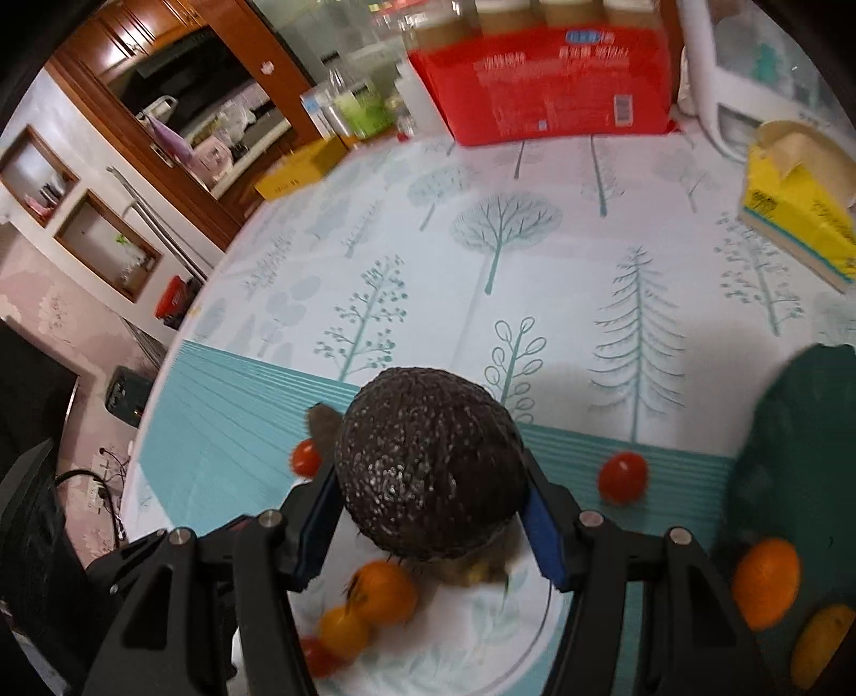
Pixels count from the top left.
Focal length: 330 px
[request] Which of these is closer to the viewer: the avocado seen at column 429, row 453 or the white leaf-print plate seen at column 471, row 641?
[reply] avocado
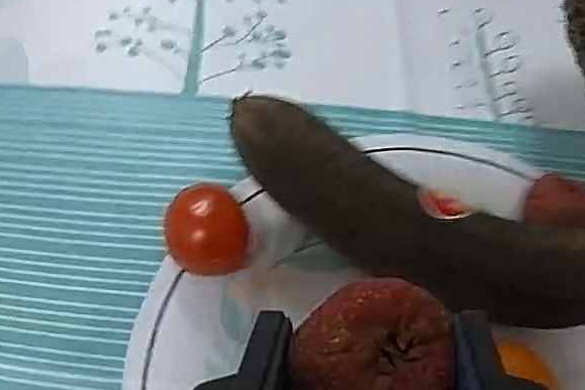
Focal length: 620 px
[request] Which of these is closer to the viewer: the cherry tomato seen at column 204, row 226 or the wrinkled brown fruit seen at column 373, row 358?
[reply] wrinkled brown fruit
